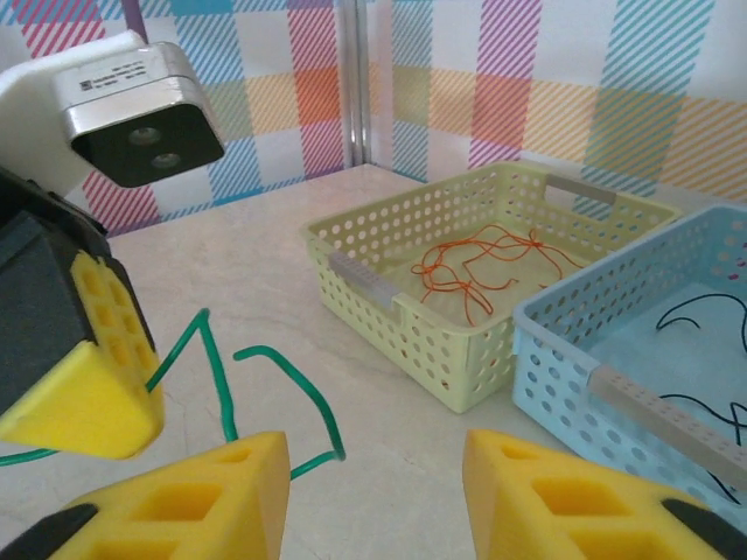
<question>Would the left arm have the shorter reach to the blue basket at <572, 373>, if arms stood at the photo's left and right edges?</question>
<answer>No</answer>
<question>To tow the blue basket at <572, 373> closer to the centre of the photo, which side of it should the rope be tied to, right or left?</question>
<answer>Left</answer>
